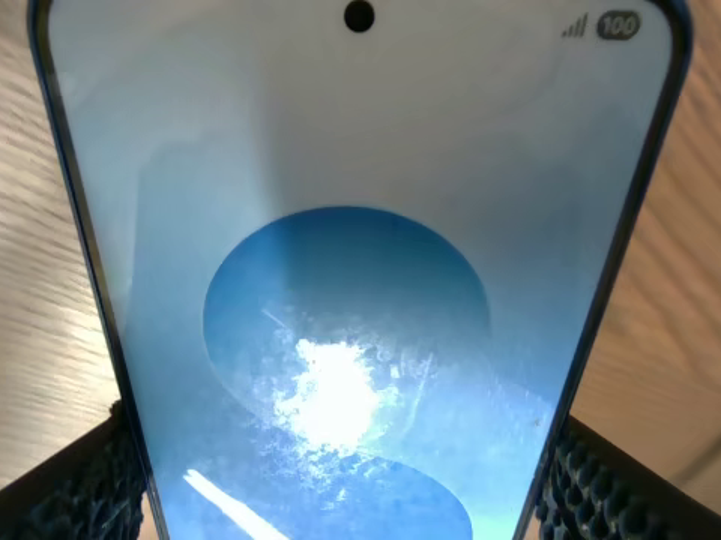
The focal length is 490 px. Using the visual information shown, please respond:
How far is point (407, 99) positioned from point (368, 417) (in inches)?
2.00

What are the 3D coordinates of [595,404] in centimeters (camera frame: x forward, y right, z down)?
(26.9, 12.8, 7.3)

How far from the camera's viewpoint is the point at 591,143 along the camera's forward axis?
6.4 cm

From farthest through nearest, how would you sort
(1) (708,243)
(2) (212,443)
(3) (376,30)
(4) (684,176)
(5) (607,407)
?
(5) (607,407) → (1) (708,243) → (4) (684,176) → (2) (212,443) → (3) (376,30)

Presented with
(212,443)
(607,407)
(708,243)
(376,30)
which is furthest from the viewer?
(607,407)

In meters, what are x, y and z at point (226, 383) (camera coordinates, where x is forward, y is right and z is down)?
(0.078, -0.022, 0.018)

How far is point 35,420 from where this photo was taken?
0.17m

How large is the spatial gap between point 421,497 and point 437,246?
0.166ft

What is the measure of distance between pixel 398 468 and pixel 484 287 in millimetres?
38

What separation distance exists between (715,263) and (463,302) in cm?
21.2

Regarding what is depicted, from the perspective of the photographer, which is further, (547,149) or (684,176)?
(684,176)

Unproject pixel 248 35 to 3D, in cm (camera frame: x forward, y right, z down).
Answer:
(5.7, -1.3, -2.8)

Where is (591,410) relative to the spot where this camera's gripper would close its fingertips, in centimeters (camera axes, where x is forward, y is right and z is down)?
(17.5, 13.0, 4.3)

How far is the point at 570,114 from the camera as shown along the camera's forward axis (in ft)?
0.20

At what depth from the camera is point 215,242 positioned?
0.07 m

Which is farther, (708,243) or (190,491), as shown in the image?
(708,243)

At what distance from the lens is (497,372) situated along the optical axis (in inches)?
3.10

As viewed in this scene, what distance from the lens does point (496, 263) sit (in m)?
0.07

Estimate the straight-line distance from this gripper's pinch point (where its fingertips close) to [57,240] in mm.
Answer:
99

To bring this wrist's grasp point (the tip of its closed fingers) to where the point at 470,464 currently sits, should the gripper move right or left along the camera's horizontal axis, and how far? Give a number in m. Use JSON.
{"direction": "right", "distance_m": 0.024}

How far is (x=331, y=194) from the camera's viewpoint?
2.58 inches

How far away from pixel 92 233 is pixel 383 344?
0.04 meters

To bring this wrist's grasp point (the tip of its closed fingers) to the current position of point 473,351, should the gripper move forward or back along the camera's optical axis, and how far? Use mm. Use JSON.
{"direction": "back", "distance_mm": 18}

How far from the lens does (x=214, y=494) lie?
0.09 meters

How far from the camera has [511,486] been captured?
0.298 ft

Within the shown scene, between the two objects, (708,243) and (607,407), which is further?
(607,407)

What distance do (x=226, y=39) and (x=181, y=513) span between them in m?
0.08
